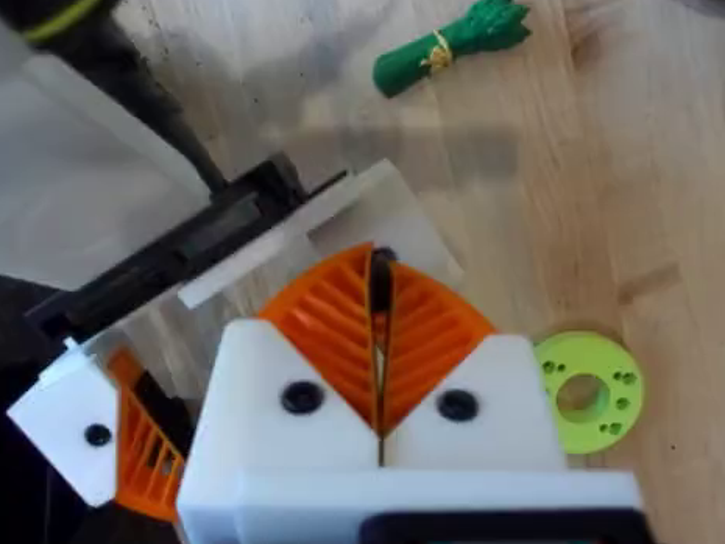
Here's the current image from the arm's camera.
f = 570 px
Checking: how far is the orange ribbed wedge seen at (145,469) from my camera right now? Measure in cm. Format: JSON
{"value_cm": 23.5}
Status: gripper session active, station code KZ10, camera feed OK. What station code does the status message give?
The station code is KZ10.
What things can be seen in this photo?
A wooden surface, a green bundle with a yellowish tie, a lime-green ring with holes, and white, orange and black gripper parts are in view.
How far back from the lens is the wooden tabletop seen at (702,226)? Measure in cm. Format: JSON
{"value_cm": 39.1}
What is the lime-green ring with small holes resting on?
On the wooden surface.
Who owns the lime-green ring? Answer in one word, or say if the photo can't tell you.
Unknown
